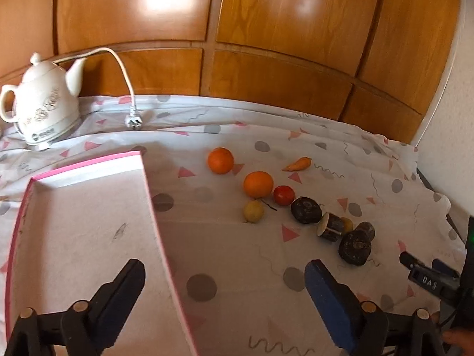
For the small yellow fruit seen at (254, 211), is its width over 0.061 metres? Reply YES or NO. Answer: NO
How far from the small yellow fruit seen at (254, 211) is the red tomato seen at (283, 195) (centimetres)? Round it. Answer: 6 centimetres
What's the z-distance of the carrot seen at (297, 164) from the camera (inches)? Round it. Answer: 14 inches
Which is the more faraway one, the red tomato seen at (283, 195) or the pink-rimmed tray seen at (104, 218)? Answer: The red tomato
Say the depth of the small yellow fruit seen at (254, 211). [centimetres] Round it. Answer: 26 centimetres
